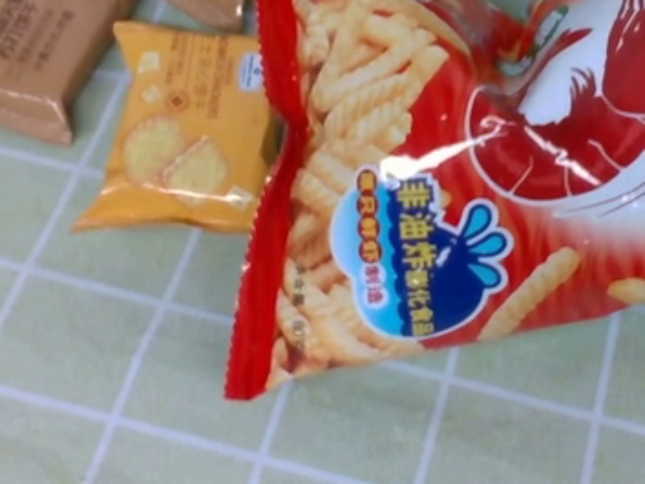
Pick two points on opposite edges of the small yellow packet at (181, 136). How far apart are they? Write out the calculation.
True size ≈ 6.7 cm
Endpoints: (171, 222), (194, 34)
Size in pixels = √((194 − 171)² + (222 − 34)²) = 189 px
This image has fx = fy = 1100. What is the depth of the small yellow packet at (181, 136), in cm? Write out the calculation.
Distance from the camera = focal length × true size ÷ size in pixels = 1100 × 6.7 ÷ 189 = 39.0 cm
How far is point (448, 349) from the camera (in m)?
0.35
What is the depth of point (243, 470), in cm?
33.4
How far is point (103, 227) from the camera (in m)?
0.37
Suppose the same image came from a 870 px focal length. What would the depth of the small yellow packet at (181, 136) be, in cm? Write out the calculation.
Distance from the camera = focal length × true size ÷ size in pixels = 870 × 6.7 ÷ 189 = 30.8 cm
